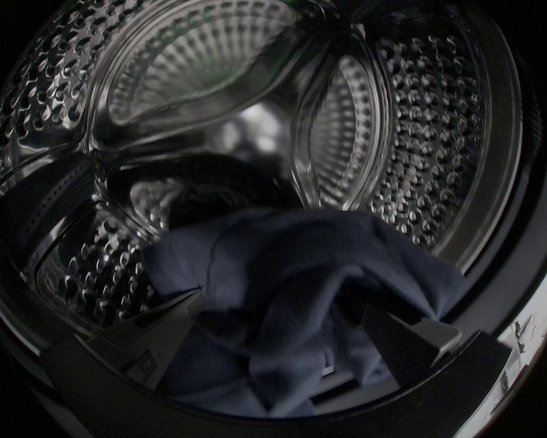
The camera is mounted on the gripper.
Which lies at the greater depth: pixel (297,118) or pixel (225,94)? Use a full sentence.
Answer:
Of the two, pixel (297,118) and pixel (225,94), the farther is pixel (297,118).
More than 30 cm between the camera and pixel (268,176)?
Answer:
Nope
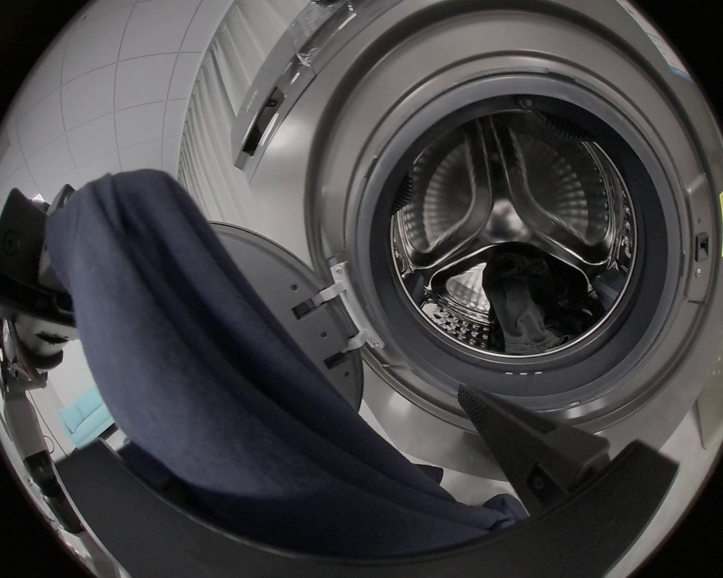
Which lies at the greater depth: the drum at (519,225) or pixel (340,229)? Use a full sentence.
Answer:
Of the two, the drum at (519,225) and pixel (340,229), the farther is the drum at (519,225).
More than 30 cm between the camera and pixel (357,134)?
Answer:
Nope
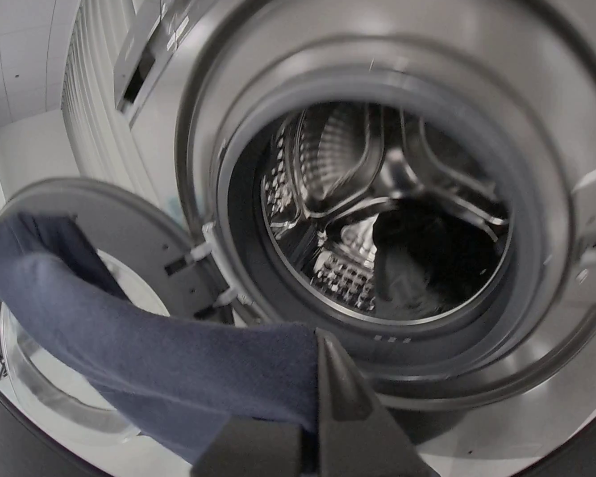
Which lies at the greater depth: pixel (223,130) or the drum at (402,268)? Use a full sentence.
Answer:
Of the two, pixel (223,130) and the drum at (402,268), the farther is the drum at (402,268).
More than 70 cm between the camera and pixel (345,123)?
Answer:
Nope
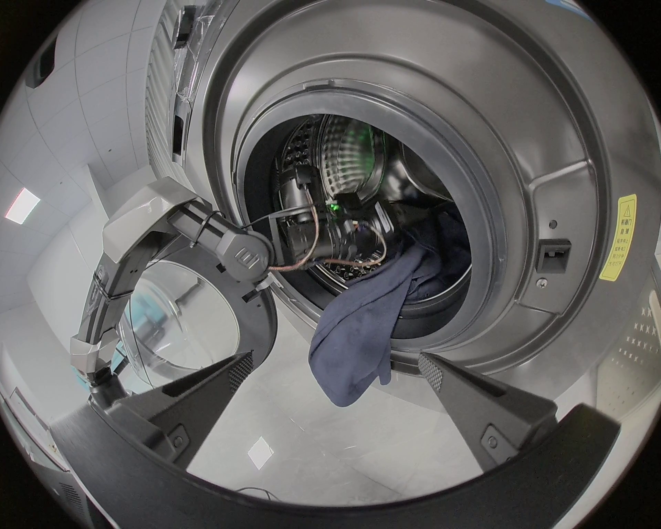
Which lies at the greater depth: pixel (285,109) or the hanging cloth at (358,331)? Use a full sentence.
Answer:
Of the two, pixel (285,109) and the hanging cloth at (358,331), the farther is the hanging cloth at (358,331).
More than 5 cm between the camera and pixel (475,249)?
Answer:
Yep
